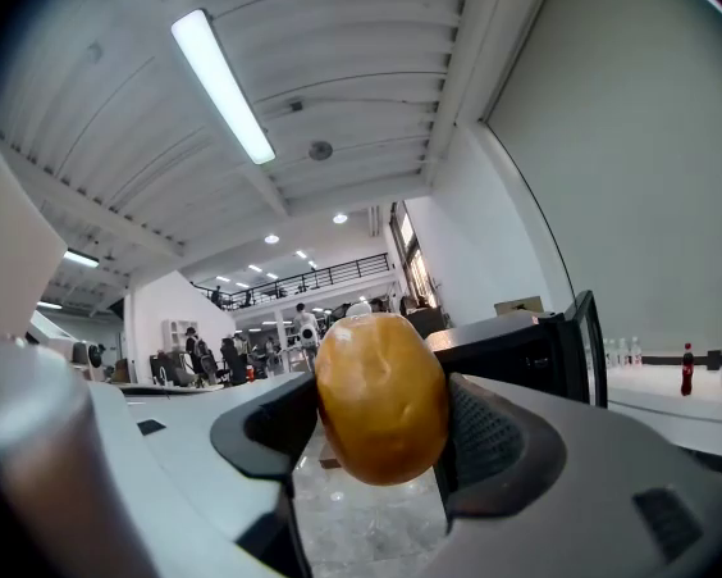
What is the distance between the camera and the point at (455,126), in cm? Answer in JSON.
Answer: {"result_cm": 151.4}
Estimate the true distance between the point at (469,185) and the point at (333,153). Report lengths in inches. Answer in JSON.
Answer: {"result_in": 60.9}
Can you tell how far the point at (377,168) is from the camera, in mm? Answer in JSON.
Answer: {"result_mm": 2333}
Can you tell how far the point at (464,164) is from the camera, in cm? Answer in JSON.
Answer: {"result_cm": 162.1}
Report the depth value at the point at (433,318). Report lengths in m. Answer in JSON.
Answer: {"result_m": 2.497}
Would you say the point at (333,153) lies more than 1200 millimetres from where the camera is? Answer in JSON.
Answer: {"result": true}
